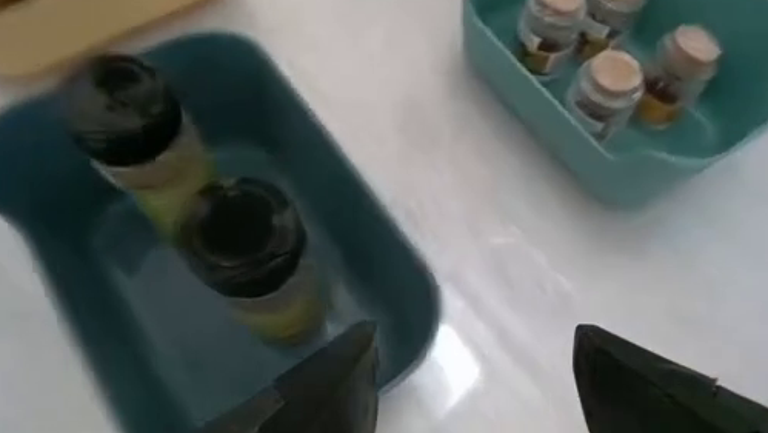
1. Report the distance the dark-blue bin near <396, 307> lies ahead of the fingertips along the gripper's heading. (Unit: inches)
The gripper's remaining advance to be level with the dark-blue bin near <396, 307> is 6.0 inches.
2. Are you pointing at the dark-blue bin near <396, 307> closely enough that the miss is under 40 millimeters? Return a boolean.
False
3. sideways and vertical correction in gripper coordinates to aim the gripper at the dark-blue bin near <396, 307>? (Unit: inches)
In gripper coordinates, pointing the fingers straight at the dark-blue bin near <396, 307> calls for a shift of 1.2 inches left and 2.6 inches down.
